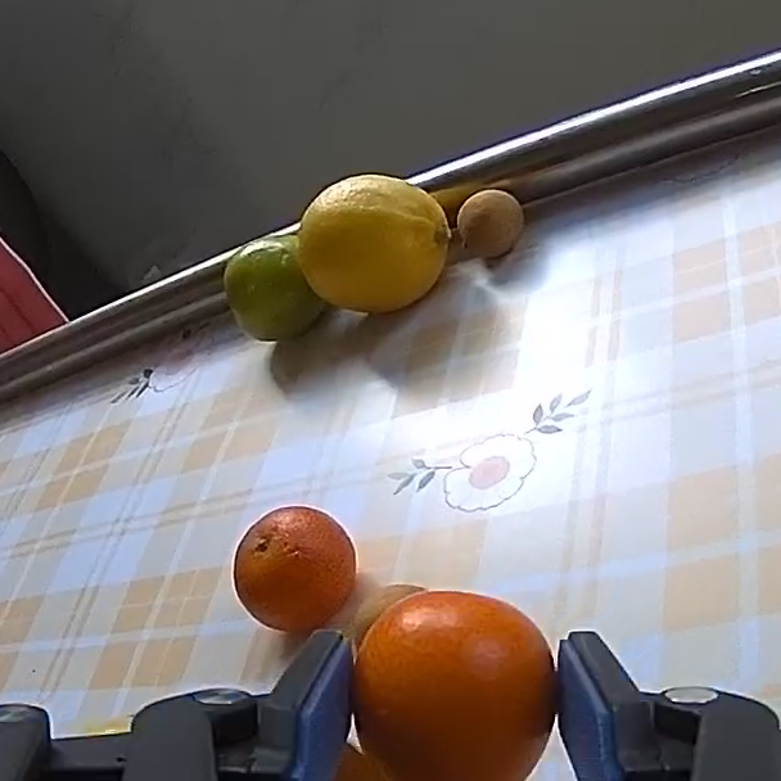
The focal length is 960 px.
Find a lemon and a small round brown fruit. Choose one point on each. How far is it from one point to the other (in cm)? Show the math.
Lemon: at (373, 234), depth ≈ 36.4 cm
Small round brown fruit: at (487, 222), depth ≈ 37.5 cm
Difference in the image plane ≈ 4.5 cm
Depth difference = 37.5 - 36.4 = 1.1 cm
Total distance = √(difference in the image plane² + depth difference²) = √(4.5² + 1.1²) = 4.6 cm
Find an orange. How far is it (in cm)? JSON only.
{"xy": [451, 675], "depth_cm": 12.8}
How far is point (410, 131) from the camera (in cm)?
151.6
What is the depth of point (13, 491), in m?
0.47
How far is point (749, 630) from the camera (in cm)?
21.3
